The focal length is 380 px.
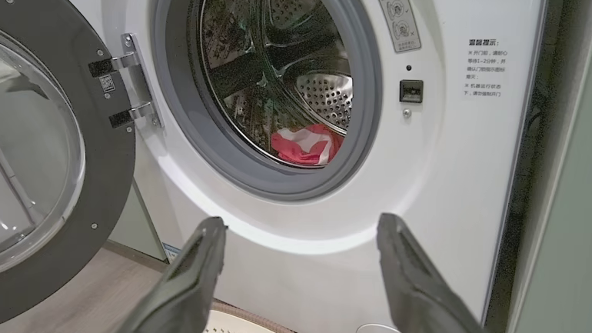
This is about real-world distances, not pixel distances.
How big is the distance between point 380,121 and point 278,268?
31.0cm

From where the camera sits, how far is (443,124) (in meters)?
0.348

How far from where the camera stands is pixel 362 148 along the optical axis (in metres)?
0.424

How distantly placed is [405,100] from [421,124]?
0.098 feet

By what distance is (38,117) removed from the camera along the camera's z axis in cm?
46.1

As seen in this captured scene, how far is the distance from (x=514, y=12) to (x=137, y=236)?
80.7 centimetres

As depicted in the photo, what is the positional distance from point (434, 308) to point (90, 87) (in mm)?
533

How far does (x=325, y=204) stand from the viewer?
0.502 meters

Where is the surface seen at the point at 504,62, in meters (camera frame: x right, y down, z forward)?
(0.165, -0.082, 0.295)

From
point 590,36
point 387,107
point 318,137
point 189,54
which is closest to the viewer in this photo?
point 590,36

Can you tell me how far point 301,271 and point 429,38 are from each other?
1.245 ft

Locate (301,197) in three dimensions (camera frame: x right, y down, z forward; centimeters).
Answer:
(0.8, 4.3, 51.5)

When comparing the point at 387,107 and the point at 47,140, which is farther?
the point at 47,140

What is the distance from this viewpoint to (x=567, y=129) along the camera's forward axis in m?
0.305

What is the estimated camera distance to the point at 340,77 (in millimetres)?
719

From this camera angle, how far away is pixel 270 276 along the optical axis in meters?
0.623

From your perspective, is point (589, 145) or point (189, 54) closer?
point (589, 145)

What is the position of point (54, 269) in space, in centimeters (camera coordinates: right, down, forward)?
(-33.1, 14.2, 51.2)

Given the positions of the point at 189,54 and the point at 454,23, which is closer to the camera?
the point at 454,23

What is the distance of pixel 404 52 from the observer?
1.146 feet

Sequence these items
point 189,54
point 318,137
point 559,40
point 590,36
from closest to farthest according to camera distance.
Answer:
point 590,36 → point 559,40 → point 189,54 → point 318,137

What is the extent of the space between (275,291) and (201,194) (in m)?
0.205

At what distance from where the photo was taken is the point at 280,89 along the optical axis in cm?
79.5
